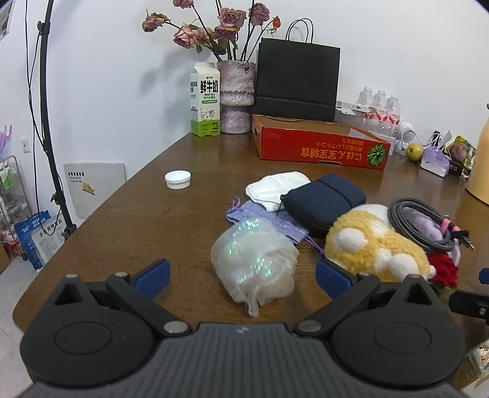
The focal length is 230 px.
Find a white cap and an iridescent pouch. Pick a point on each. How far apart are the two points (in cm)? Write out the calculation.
White cap: pixel (178, 180), depth ≈ 33.7 cm
Iridescent pouch: pixel (255, 263), depth ≈ 14.3 cm
Difference in the image plane ≈ 13.1 cm
Depth difference = 33.7 - 14.3 = 19.4 cm
Distance = √(difference in the image plane² + depth difference²) = √(13.1² + 19.4²) = 23.4 cm
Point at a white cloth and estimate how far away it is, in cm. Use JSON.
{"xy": [277, 188], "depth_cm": 31.9}
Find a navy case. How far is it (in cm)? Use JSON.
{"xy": [325, 200], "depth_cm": 26.2}
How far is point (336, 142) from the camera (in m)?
0.469
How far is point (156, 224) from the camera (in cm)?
26.1
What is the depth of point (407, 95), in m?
0.683
